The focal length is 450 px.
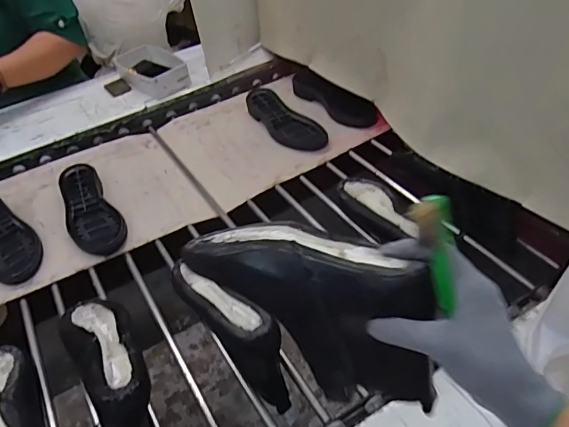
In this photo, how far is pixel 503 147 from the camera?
0.651 m

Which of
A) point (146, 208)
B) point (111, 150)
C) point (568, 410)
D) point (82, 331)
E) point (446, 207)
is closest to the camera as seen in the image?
point (568, 410)

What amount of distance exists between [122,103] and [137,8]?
3.786 feet

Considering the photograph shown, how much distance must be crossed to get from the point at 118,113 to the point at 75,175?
9.68 inches

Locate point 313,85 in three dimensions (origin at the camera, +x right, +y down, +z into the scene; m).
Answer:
(0.067, -0.294, 1.042)

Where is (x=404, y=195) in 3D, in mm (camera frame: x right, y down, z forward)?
(211, -31, 797)

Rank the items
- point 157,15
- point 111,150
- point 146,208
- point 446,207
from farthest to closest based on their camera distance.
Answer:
point 157,15 → point 111,150 → point 146,208 → point 446,207

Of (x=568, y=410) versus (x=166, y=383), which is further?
(x=166, y=383)

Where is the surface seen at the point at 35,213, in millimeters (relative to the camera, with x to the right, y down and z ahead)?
(-473, -1, 861)

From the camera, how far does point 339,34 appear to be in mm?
903

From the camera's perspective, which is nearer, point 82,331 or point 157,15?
point 82,331

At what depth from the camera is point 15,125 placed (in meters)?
1.056

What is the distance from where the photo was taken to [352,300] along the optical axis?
14.45 inches

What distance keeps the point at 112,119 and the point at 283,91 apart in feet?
1.353

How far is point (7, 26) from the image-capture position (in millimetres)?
1128

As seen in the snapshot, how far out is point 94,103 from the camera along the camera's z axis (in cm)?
110.6

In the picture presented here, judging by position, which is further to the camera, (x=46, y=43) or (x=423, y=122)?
(x=46, y=43)

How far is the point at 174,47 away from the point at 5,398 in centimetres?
248.4

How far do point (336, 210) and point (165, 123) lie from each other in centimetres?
50.6

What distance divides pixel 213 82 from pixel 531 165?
77.1 cm

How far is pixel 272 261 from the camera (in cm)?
38.6

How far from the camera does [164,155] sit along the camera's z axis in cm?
97.0

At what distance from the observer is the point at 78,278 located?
739 millimetres
